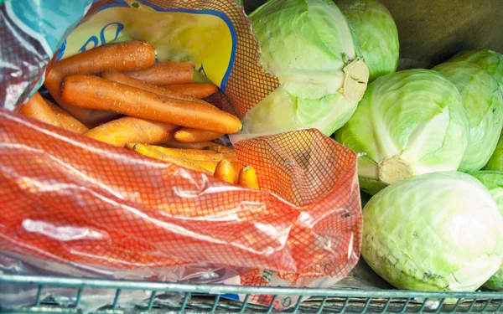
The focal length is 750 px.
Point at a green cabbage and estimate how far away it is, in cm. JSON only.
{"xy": [406, 128], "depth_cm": 94.0}
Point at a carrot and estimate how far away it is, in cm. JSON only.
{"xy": [144, 104], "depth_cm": 83.2}
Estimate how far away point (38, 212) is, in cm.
67.0
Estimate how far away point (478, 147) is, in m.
1.06
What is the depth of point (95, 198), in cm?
66.6
